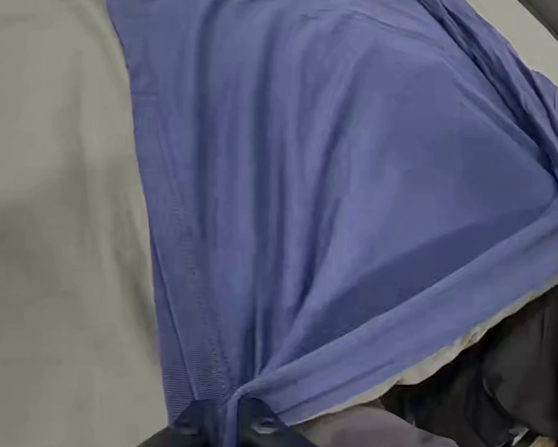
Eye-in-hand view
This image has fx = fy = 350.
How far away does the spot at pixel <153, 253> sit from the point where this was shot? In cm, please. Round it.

17 cm.

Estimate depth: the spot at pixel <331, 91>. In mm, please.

248 mm.

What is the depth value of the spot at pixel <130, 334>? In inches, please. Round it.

6 in.

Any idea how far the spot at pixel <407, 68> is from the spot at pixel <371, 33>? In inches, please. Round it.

2 in.

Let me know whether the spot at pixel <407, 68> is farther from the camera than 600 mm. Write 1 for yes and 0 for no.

0

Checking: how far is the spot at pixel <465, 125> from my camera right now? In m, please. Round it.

0.29 m.

